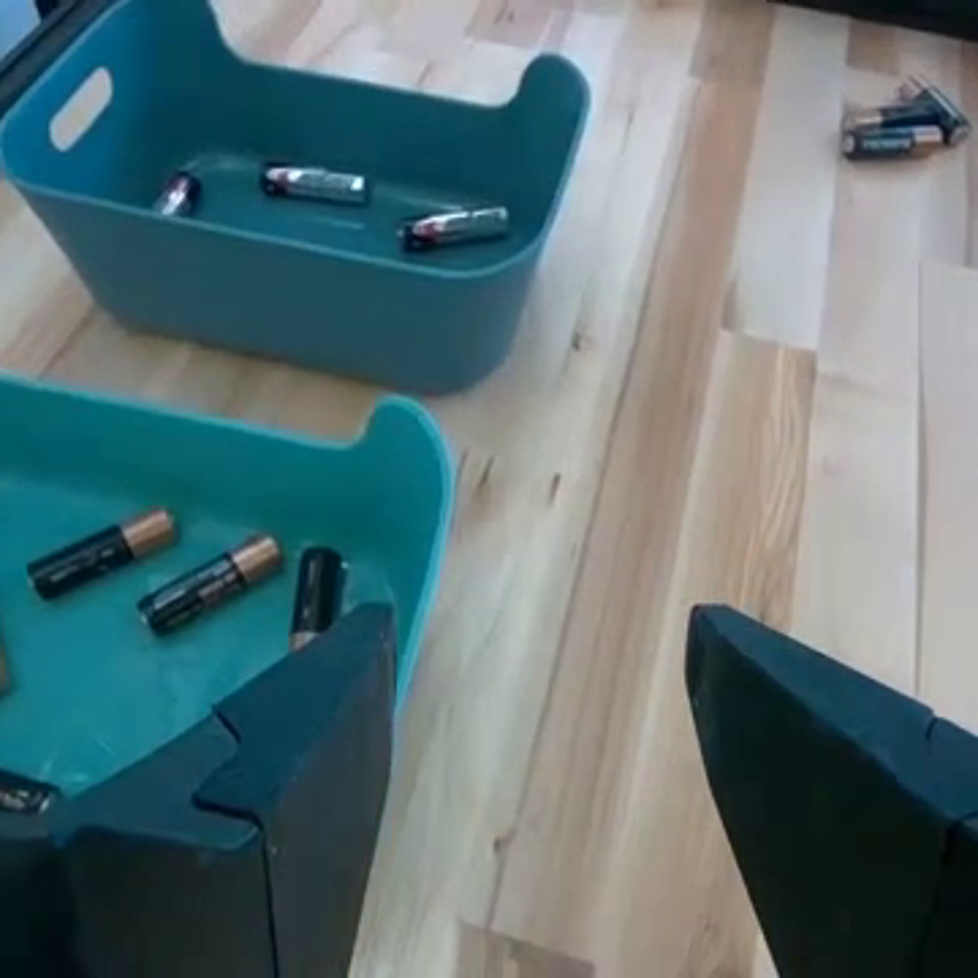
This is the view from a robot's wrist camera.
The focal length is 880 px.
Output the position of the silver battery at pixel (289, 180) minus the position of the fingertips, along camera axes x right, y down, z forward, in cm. (-9.5, -16.9, 30.3)
